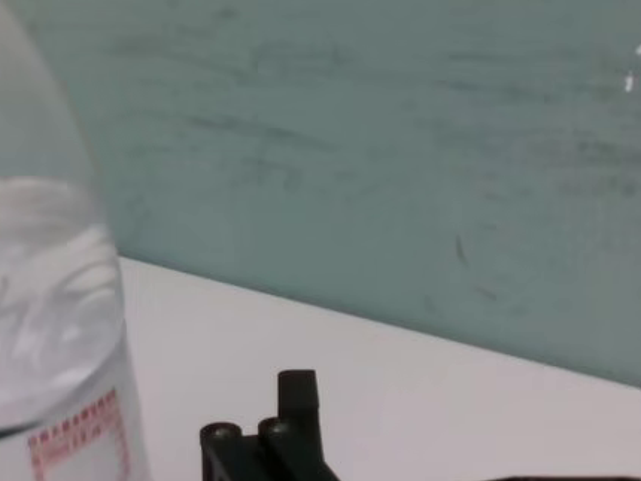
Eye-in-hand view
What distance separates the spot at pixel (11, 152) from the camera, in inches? 6.0 inches
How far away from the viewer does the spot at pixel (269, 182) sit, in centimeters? 51.2 centimeters
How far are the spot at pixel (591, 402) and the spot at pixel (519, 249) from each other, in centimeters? 7.5 centimeters
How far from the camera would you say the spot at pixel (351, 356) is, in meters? 0.446 meters
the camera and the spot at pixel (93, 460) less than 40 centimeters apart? yes
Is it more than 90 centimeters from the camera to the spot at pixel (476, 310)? no
